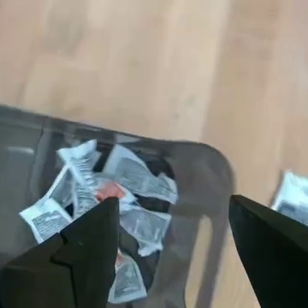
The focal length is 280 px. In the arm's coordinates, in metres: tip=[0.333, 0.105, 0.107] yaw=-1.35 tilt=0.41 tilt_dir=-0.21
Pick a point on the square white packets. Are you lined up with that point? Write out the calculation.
Square white packets: at (144, 226)
Going straight down, the gripper lands at: (138, 185)
Error right in the image ≈ 0.006 m
Error up in the image ≈ -0.030 m
Image right, in the arm's axes = (cos(yaw), sin(yaw)) = (cos(-1.35), sin(-1.35)) = (0.219, -0.976)
Image up, in the arm's axes = (-sin(yaw), cos(yaw)) = (0.976, 0.219)
Move = error right * image right + error up * image up = 0.006 * (0.219, -0.976) + (-0.030) * (0.976, 0.219) = (-0.028, -0.012) m
Target = tip + move = (0.333, 0.105) + (-0.028, -0.012) = (0.305, 0.093) m
Length of the move = sqrt((-0.028)^2 + (-0.012)^2) = 0.030 m
Lined up (within 0.02 m)? 0.030 >= 0.02, so no
